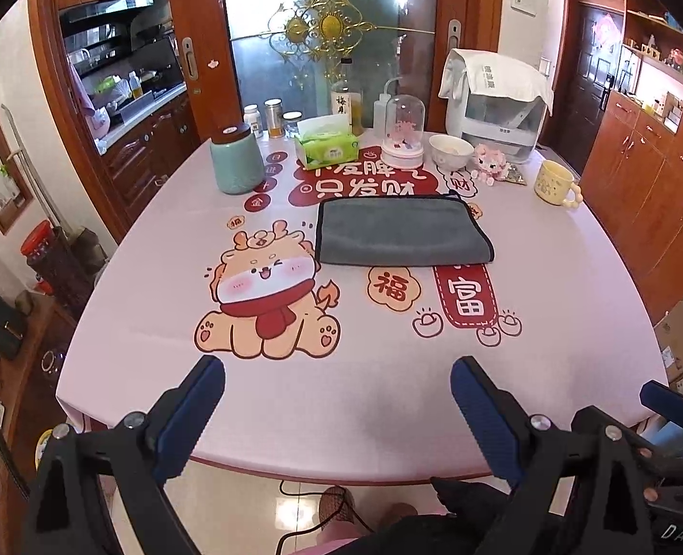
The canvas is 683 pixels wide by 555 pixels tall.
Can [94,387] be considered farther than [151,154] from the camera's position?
No

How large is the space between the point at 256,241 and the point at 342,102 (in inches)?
18.80

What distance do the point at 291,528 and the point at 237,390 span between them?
81.4cm

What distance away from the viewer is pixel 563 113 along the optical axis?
2224 millimetres

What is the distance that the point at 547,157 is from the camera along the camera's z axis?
2.410 meters

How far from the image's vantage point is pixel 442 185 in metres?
0.617

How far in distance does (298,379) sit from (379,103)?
2.395ft

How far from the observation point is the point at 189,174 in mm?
692

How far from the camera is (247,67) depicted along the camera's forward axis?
71.3 cm

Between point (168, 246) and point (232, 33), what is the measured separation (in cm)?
67.4

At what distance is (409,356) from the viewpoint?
1.202 ft

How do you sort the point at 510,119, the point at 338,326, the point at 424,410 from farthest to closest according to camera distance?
the point at 510,119 → the point at 338,326 → the point at 424,410

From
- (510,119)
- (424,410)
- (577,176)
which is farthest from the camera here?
(577,176)

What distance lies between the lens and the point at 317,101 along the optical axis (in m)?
0.797

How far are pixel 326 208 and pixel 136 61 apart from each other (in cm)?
223.8

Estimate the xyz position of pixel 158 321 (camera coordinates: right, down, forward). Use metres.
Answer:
(-0.288, 0.069, 0.402)

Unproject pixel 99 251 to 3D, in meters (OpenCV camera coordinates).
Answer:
(-1.356, -0.146, 1.247)

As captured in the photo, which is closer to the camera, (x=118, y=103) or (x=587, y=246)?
(x=587, y=246)

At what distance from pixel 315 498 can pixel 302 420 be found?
2.526 feet

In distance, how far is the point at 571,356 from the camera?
0.344m

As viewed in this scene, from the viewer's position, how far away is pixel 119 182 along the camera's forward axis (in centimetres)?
118.2

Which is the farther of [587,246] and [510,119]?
[510,119]

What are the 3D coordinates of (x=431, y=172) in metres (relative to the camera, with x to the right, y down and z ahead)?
(0.216, -0.251, 0.655)
